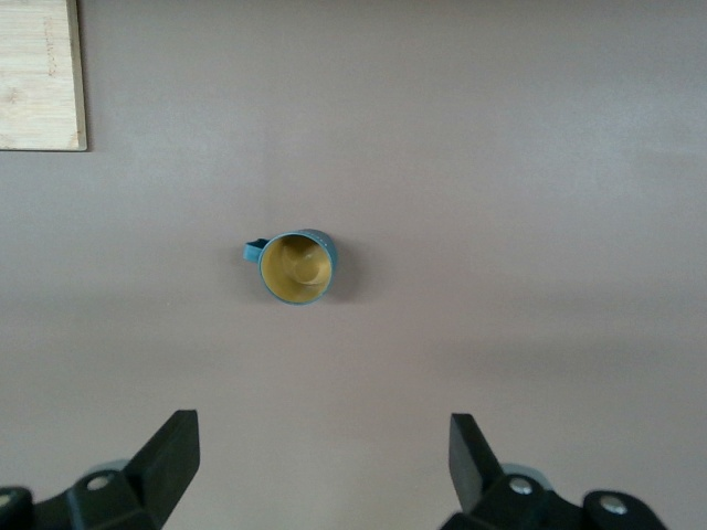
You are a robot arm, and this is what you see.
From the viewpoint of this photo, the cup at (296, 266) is 22 inches away.
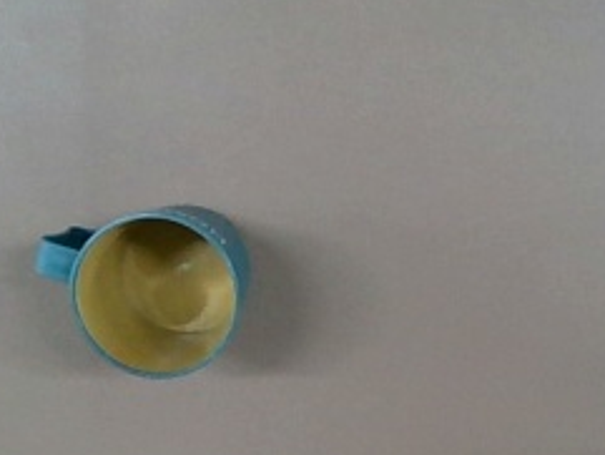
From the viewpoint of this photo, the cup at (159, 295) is 22 inches away.
